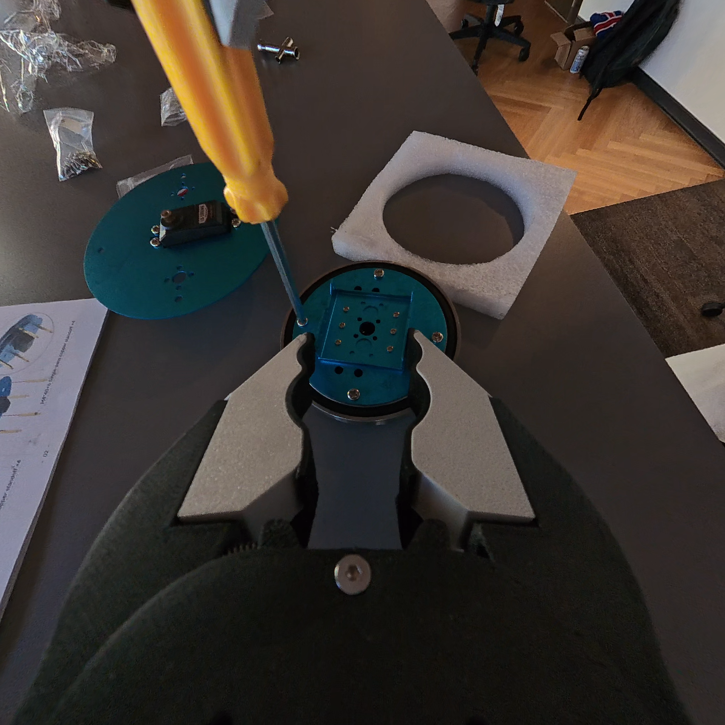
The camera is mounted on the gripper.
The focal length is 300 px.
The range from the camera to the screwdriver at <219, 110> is 0.065m.
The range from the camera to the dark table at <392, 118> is 0.257m.
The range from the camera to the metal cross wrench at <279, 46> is 0.306m.
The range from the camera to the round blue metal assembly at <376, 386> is 0.145m.
